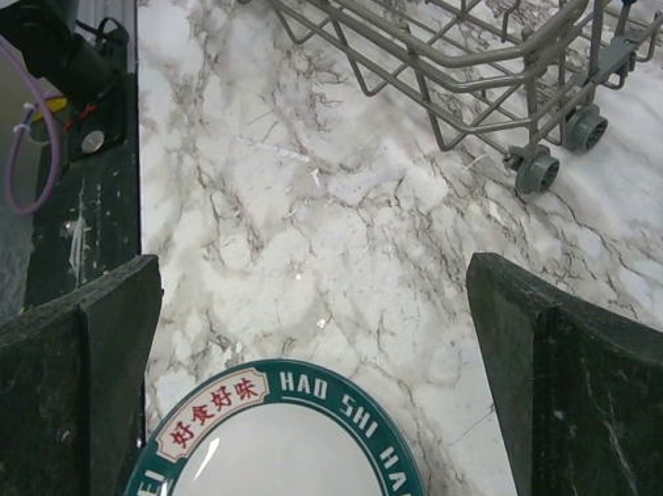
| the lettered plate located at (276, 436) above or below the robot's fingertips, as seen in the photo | below |
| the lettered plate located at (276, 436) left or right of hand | left |
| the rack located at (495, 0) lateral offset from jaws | 158 mm right |
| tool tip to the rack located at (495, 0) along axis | 362 mm |
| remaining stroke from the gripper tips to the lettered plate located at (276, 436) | 14 mm |
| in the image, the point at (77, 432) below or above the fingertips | below |
